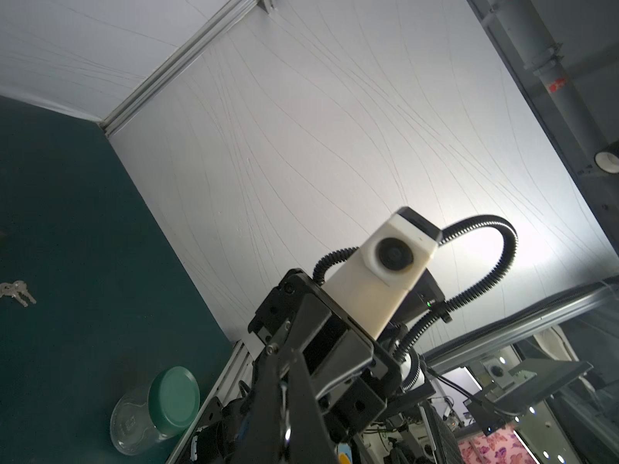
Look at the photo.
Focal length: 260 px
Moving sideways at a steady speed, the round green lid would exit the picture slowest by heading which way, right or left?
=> right
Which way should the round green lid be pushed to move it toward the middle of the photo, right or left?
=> right
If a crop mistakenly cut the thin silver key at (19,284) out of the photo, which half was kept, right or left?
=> right
